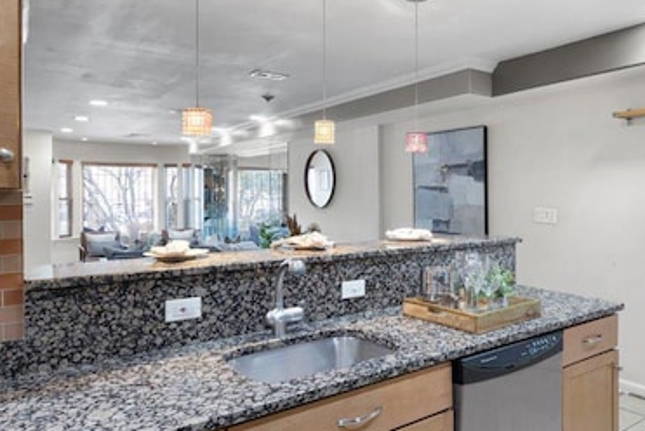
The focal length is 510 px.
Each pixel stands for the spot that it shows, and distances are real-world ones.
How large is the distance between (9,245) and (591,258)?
11.1 ft

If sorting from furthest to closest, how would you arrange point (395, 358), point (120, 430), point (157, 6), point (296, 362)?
point (157, 6) > point (296, 362) > point (395, 358) > point (120, 430)

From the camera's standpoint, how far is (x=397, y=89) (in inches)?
176

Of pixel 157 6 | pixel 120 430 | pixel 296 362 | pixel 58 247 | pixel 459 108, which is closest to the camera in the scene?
pixel 120 430

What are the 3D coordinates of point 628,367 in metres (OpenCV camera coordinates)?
(2.11, 1.05, 3.25)

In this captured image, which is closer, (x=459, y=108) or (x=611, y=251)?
(x=611, y=251)

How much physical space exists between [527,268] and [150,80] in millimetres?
3638

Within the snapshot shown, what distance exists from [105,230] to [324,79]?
6584 millimetres

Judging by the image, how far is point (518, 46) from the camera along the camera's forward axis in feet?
10.8

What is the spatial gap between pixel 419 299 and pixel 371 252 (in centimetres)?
29

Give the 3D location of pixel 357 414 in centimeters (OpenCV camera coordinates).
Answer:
(11, 56, 145)

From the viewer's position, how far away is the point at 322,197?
248 inches

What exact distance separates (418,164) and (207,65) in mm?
2093

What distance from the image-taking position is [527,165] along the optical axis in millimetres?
3829

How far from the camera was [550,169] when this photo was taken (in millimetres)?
3662

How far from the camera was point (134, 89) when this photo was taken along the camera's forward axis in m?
5.07

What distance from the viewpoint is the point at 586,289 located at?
137 inches

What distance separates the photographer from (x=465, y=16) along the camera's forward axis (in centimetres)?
279

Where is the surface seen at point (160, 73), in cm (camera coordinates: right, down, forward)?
(-132, -119, 443)

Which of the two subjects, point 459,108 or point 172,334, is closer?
point 172,334

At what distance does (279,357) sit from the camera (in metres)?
1.87

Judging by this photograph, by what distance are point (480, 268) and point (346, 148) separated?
394 centimetres

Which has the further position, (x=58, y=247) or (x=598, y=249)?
(x=58, y=247)
